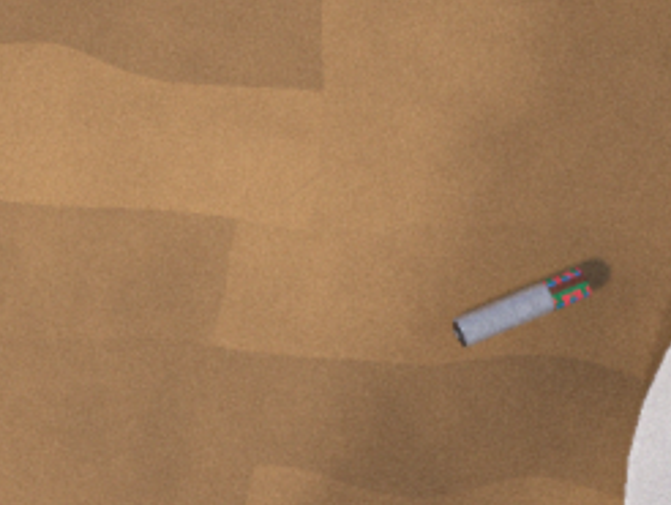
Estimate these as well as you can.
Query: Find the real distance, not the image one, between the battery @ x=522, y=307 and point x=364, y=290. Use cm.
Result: 5.1 cm.
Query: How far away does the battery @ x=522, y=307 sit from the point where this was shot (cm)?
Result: 35.7 cm.
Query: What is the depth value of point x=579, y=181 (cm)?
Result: 37.0 cm.
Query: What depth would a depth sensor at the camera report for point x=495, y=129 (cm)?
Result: 36.5 cm.
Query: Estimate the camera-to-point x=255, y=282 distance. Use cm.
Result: 35.4 cm.
